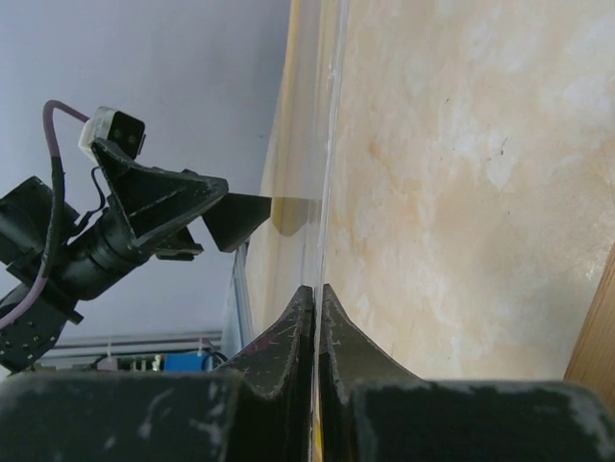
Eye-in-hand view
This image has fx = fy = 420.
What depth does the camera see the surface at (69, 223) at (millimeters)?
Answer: I'd estimate 391 millimeters.
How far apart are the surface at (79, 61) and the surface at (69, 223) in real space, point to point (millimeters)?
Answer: Estimated: 193 millimeters.
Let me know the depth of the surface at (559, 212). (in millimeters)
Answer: It's about 121 millimeters away.
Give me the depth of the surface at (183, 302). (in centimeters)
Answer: 78.9 centimeters or so.
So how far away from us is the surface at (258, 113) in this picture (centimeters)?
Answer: The surface at (258, 113) sits about 54.8 centimeters away.
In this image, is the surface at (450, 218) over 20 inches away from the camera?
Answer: no
